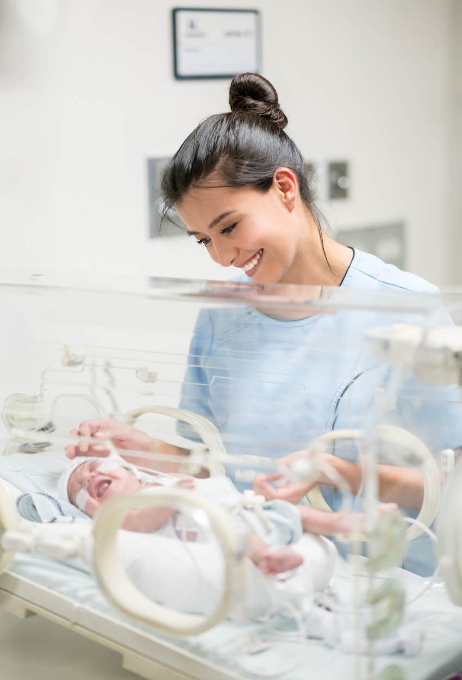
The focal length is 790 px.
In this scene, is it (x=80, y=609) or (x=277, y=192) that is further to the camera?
(x=277, y=192)

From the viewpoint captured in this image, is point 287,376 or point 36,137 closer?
point 287,376

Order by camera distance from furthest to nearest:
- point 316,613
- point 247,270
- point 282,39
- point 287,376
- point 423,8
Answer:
1. point 423,8
2. point 282,39
3. point 247,270
4. point 287,376
5. point 316,613

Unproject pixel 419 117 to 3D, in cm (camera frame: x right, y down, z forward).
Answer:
(79, -93, 328)

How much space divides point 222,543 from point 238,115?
30.0 inches

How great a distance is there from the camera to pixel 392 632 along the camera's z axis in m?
0.85

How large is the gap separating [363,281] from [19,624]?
768 millimetres

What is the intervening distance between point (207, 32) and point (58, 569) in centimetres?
185

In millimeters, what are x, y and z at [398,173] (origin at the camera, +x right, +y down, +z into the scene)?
(688, -682, 3223)

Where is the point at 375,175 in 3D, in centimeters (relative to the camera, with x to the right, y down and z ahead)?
(57, -65, 311)

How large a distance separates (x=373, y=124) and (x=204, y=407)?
2.19 meters

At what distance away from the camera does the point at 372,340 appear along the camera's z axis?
2.86 feet

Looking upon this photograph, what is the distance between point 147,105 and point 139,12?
0.84 ft

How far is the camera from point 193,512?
837 millimetres

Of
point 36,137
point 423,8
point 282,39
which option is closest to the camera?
point 36,137

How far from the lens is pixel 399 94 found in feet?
10.4

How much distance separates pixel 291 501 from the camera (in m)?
0.93

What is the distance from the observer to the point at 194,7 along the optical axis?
237 cm

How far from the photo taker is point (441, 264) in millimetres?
3568

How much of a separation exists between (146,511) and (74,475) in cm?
26

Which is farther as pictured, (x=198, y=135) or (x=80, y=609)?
(x=198, y=135)

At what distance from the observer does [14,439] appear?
1.15 meters

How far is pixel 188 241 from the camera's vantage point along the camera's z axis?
249 cm
